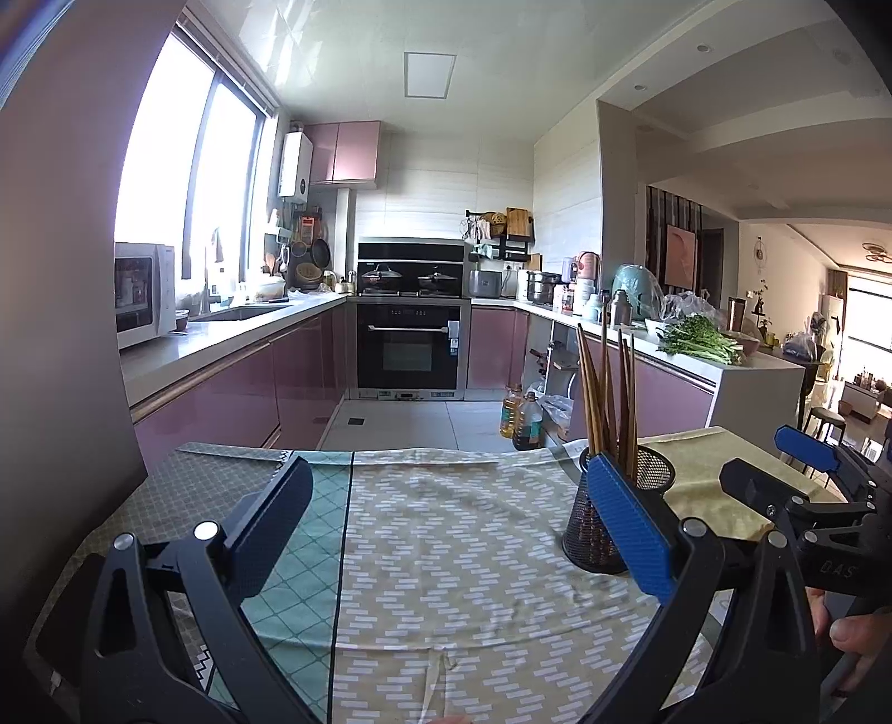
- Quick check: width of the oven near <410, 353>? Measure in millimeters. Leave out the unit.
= 853
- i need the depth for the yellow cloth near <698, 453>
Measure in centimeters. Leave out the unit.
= 44
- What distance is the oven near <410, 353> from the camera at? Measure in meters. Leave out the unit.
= 2.58
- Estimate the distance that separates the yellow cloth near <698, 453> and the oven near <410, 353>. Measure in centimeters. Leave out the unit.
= 227
